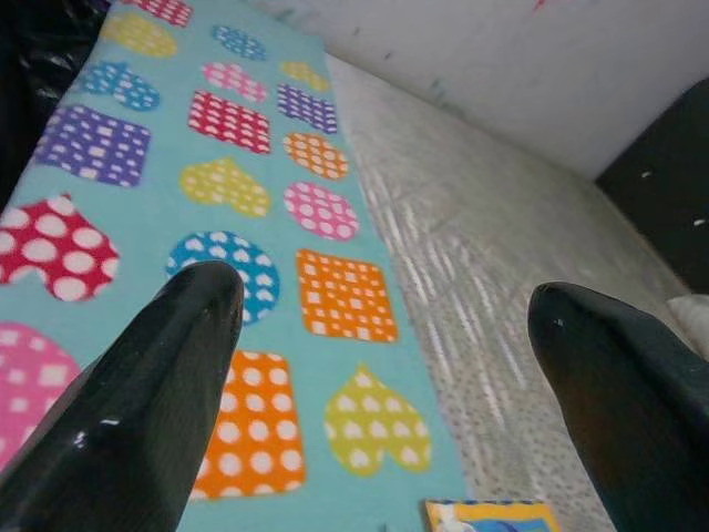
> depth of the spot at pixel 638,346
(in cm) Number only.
7.1
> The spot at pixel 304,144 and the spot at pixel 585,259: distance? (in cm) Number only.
77.4
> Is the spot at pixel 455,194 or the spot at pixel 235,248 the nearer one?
spot at pixel 235,248
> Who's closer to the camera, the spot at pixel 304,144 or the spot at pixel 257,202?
spot at pixel 257,202
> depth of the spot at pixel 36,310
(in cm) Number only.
35.7
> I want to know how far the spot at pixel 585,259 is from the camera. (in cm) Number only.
113.2
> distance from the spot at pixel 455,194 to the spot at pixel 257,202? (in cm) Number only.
51.9
